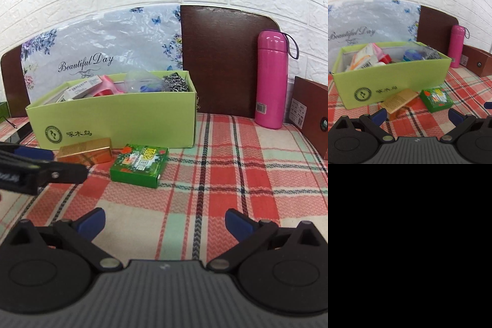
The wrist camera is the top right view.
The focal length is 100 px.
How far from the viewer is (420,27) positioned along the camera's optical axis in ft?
1.109

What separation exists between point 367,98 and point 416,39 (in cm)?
28.2

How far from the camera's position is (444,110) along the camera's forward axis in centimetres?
21.6

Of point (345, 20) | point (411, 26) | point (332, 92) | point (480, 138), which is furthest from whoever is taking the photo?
point (411, 26)

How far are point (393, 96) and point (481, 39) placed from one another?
695 mm

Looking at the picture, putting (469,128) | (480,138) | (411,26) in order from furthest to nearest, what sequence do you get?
(411,26), (469,128), (480,138)

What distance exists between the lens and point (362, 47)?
0.263 meters

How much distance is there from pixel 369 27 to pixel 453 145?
1.157 feet

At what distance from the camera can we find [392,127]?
164 mm

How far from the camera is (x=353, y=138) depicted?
0.175ft

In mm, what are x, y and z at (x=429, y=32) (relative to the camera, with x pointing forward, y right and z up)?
(361, 76, 199)

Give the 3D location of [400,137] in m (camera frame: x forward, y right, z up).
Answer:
(0.060, -0.007, -0.038)

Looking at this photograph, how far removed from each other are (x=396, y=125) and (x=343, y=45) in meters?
0.302

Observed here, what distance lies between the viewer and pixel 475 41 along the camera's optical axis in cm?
50.7

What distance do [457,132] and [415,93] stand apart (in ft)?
0.511

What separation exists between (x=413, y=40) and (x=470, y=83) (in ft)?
0.887

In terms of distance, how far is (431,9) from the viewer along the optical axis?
308 mm

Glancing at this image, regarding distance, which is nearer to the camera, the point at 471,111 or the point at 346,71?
the point at 346,71

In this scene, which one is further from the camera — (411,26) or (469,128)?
(411,26)

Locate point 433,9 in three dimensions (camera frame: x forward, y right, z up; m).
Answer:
(0.311, 0.085, 0.286)

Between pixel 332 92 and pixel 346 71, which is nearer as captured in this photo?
pixel 346 71

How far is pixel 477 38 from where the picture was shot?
50.0cm

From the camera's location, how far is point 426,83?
25.2 centimetres
